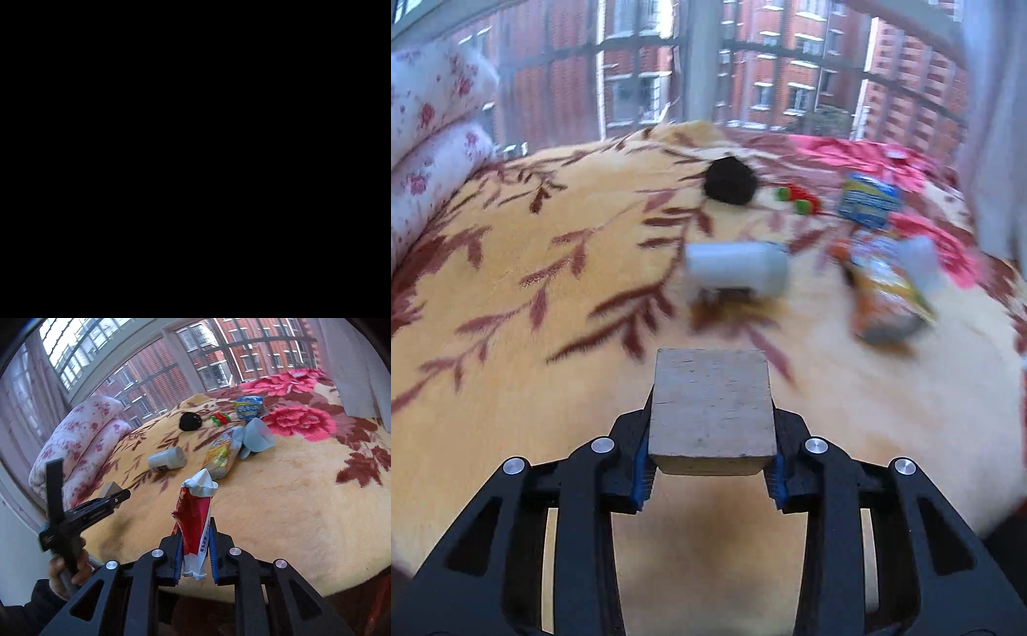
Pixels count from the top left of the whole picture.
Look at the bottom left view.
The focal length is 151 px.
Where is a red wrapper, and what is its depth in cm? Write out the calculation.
Position in the image: (195, 511)
Endpoints: (175, 521), (209, 525)
Size in the image = sqrt((209 - 175)^2 + (525 - 521)^2) = 34 px
Actual size: about 2.3 cm
Distance = focal length * actual size / size in the image = 151 * 2.3 / 34 = 10.2 cm
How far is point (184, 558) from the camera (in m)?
0.093
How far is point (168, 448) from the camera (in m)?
0.413
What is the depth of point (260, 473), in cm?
22.3
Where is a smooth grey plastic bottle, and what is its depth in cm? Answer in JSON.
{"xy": [169, 461], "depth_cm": 31.9}
